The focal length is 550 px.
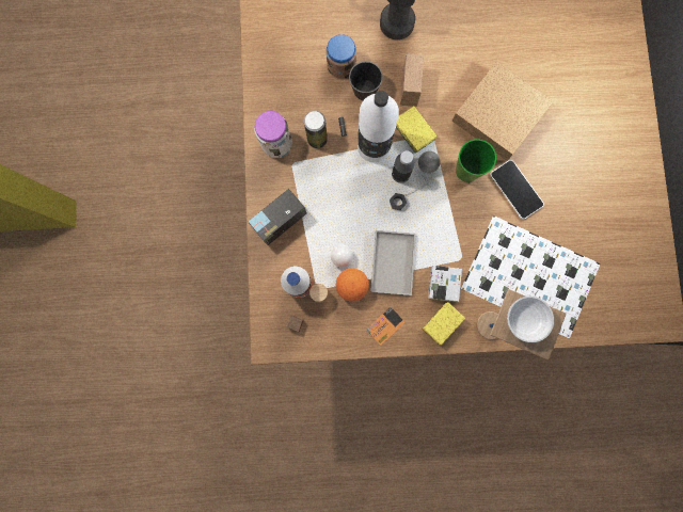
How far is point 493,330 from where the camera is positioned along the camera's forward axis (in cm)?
110.2

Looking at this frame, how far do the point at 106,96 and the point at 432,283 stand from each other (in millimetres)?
1703

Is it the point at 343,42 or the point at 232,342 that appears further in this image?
the point at 232,342

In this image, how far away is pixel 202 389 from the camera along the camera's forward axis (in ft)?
7.065

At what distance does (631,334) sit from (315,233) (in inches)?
33.04

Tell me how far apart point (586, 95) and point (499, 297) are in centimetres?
59.5

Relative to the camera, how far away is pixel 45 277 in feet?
7.281

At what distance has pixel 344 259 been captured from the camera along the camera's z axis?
1.371 metres

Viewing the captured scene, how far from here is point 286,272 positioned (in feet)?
4.255

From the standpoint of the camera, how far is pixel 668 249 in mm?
1420

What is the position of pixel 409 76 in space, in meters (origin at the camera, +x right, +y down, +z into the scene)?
(0.171, -0.455, 1.397)

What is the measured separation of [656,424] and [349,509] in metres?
1.220

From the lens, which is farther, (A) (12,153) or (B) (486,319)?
(A) (12,153)

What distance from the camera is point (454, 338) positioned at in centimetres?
139.5

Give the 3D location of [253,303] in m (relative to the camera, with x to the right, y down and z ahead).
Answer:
(-0.225, 0.121, 1.412)

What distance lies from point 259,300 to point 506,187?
70.2 centimetres

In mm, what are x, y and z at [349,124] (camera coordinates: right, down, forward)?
(21, -352, 1474)

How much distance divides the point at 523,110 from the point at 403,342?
2.197 feet

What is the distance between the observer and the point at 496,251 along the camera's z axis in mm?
1424

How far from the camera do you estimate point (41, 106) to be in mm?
2318
